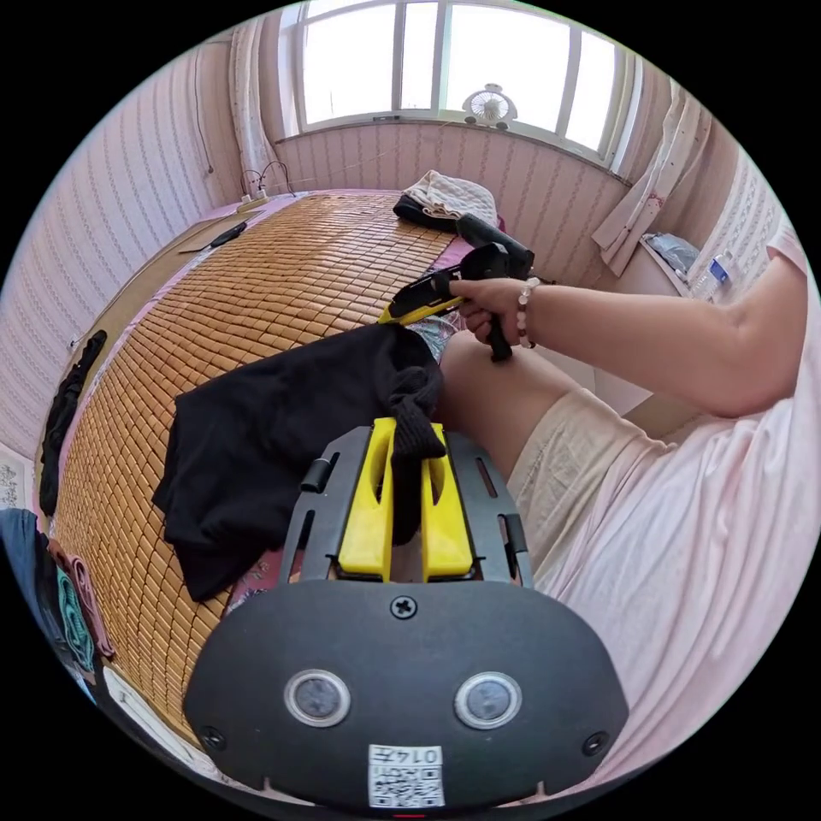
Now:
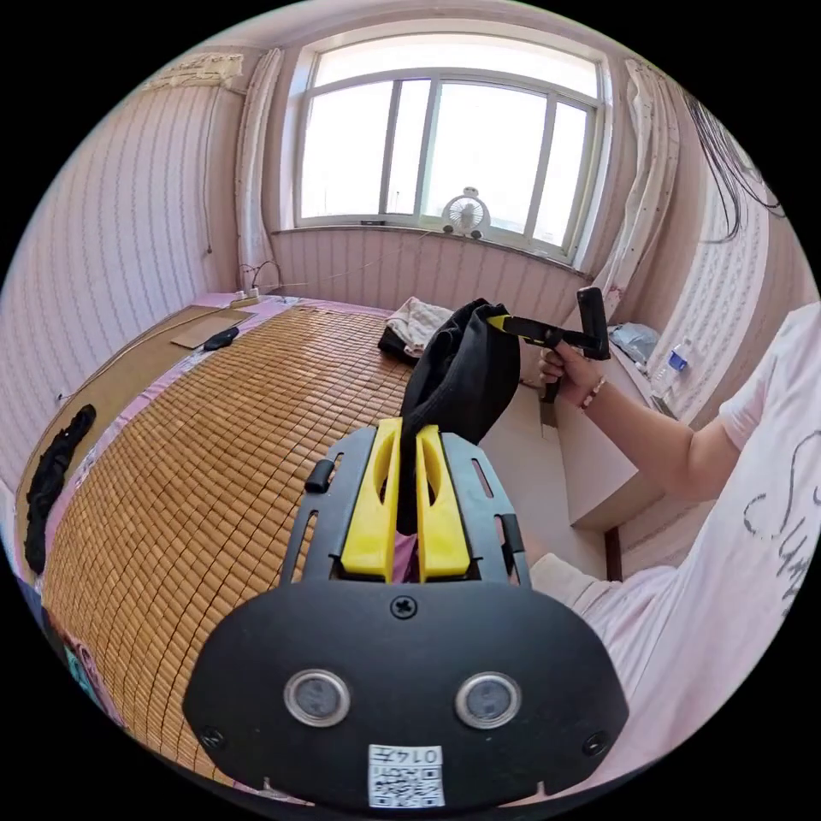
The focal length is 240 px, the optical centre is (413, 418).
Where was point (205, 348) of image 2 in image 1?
[212, 246]
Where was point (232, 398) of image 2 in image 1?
[238, 272]
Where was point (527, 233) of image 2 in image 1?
[559, 131]
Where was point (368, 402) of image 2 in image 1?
[382, 255]
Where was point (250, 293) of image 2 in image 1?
[256, 196]
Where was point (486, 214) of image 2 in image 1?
[512, 108]
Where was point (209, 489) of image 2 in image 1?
[209, 348]
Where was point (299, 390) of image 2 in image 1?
[308, 252]
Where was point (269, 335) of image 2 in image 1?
[278, 221]
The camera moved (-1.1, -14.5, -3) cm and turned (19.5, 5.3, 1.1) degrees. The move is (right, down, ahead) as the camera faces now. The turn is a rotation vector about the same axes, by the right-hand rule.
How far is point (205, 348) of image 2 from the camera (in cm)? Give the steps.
Same point in image 1: (212, 246)
Lens distortion: too large to triangulate
Depth by eye ≈ 68.8 cm
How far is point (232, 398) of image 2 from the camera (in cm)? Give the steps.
Same point in image 1: (238, 272)
Lens distortion: too large to triangulate
Depth by eye ≈ 53.0 cm
